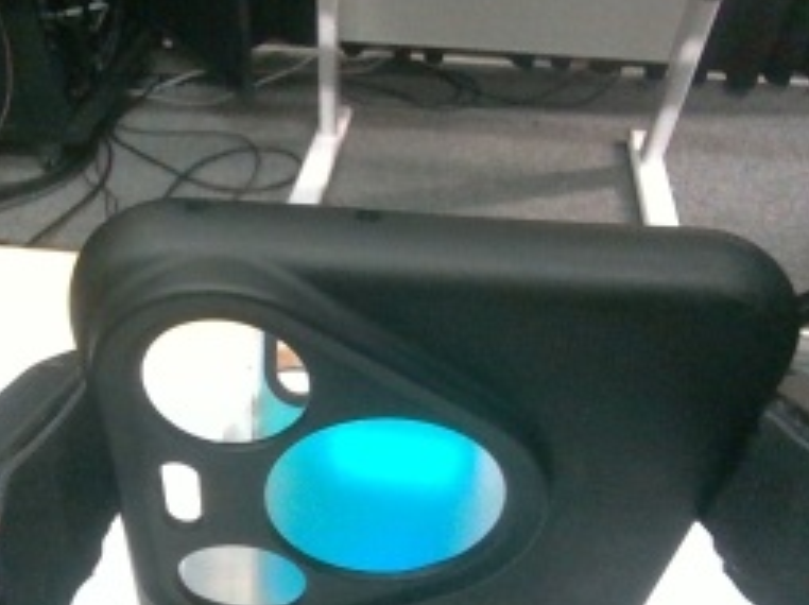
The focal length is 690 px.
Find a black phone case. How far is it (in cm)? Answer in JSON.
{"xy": [437, 491], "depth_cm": 8.5}
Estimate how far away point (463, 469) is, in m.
0.083
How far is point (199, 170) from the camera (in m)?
1.642
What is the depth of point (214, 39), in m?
1.621
